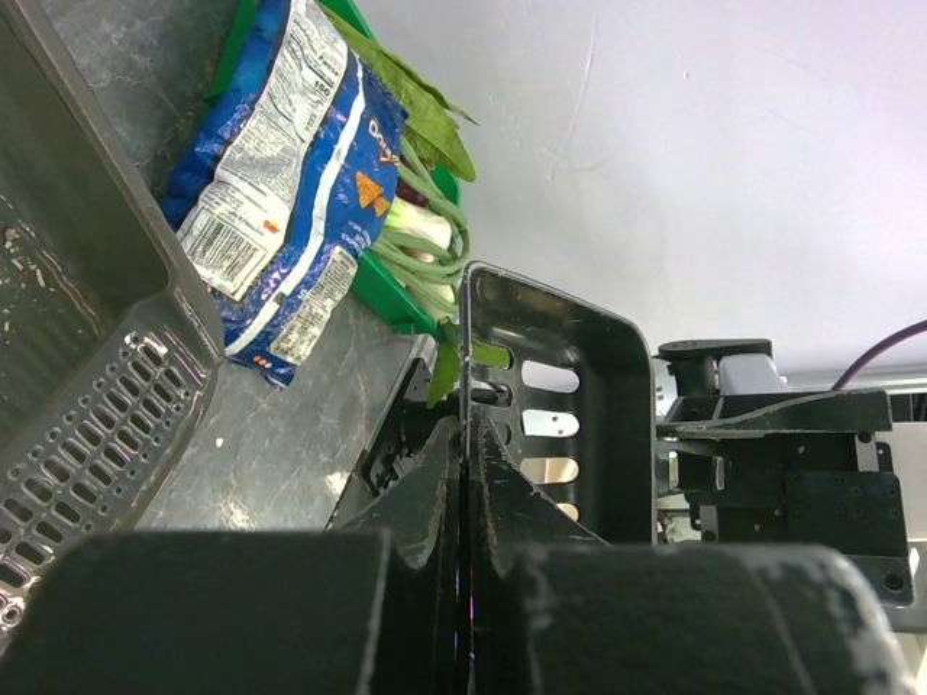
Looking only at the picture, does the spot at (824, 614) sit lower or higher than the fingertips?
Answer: lower
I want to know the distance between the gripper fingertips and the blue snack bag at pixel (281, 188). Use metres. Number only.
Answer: 0.311
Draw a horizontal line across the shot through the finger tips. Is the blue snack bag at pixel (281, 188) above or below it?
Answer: above
